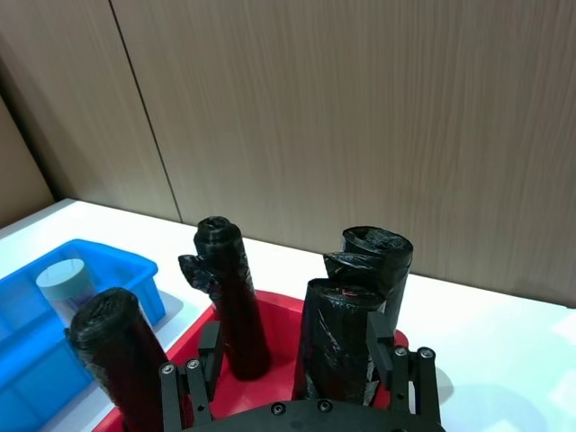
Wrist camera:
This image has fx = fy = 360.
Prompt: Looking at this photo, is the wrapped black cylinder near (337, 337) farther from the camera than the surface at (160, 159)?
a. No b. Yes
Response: a

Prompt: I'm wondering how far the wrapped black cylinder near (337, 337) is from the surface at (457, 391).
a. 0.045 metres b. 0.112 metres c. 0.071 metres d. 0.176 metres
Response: d

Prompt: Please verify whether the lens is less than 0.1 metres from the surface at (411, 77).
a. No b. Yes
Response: a

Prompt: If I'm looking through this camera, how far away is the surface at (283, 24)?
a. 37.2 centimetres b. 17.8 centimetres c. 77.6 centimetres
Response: a

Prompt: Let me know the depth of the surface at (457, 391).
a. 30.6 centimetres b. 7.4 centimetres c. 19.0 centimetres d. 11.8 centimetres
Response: a

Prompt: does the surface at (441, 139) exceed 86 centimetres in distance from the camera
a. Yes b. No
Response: b

